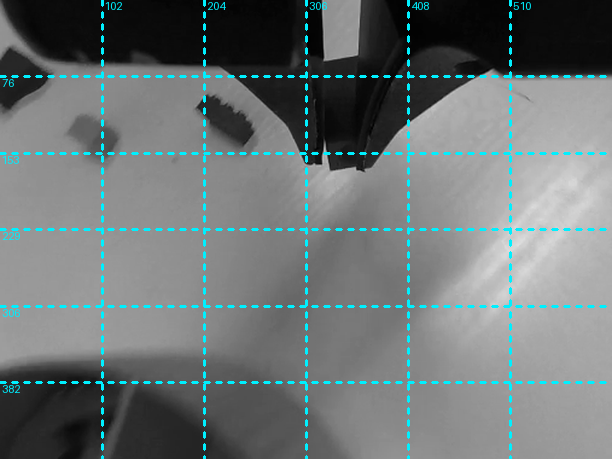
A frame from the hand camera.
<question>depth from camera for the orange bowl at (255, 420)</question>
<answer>5.2 inches</answer>
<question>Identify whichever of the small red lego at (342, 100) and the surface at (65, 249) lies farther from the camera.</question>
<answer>The surface at (65, 249)</answer>
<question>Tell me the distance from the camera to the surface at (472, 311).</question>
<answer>7.3 inches</answer>
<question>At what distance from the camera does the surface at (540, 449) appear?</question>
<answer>6.7 inches</answer>
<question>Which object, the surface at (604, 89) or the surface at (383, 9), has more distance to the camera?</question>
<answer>The surface at (604, 89)</answer>
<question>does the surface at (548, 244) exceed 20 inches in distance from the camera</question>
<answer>No</answer>
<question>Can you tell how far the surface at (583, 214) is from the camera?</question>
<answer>7.3 inches</answer>
